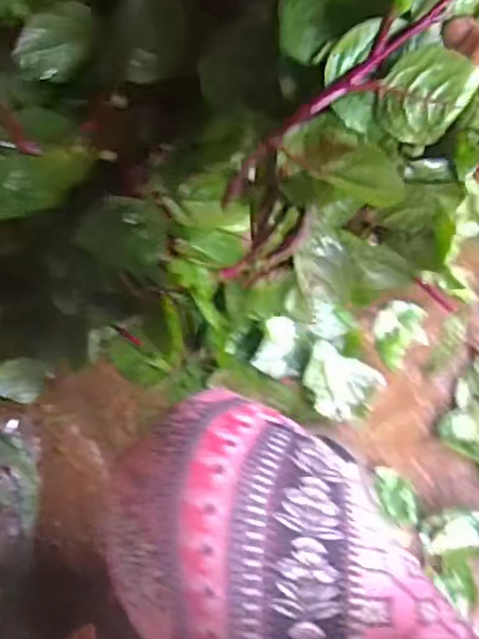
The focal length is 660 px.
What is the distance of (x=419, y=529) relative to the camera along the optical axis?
2.521 ft

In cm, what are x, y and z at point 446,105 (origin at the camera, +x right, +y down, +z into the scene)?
(12.4, -12.9, 42.7)

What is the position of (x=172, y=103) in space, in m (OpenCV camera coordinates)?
(-0.058, -0.177, 0.555)

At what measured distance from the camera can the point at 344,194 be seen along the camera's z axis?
1.446ft

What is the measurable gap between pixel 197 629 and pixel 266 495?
0.249ft

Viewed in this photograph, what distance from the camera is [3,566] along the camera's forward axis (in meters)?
0.61

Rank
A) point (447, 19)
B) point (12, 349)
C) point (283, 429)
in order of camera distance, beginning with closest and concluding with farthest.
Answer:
1. point (283, 429)
2. point (447, 19)
3. point (12, 349)

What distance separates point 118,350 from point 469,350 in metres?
0.41

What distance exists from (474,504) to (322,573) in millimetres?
503

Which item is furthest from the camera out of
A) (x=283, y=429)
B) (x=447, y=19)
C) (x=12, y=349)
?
(x=12, y=349)

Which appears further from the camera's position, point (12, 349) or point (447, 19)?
point (12, 349)

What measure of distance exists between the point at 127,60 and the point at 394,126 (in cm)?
22.5

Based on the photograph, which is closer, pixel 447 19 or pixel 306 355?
pixel 447 19

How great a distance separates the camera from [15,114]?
501mm

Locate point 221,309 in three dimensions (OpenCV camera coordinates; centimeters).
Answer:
(-2.4, -1.0, 75.1)

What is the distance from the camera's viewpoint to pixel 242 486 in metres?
0.32

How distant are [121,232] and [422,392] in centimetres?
42.4

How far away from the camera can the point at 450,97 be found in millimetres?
425

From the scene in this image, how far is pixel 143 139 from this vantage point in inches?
22.30

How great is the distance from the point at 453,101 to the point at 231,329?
0.38 meters

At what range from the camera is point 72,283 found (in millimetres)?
657

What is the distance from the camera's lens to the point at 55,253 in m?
0.63
